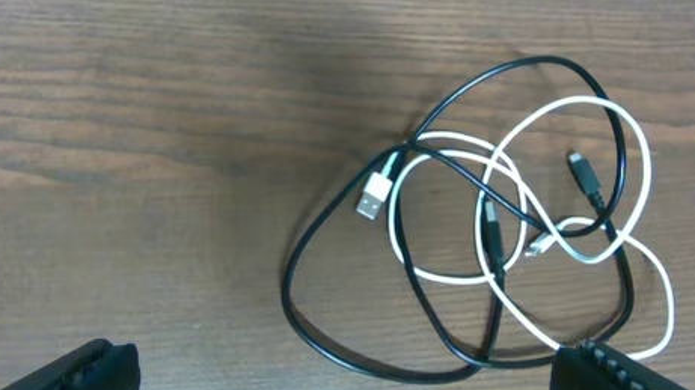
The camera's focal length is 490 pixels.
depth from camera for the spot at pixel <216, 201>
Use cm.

Its depth is about 27.7 cm.

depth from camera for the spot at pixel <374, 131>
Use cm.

Its depth is about 30.2 cm.

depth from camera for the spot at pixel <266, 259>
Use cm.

Its depth is about 27.2 cm.

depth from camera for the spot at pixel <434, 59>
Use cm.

Its depth is about 32.2 cm.

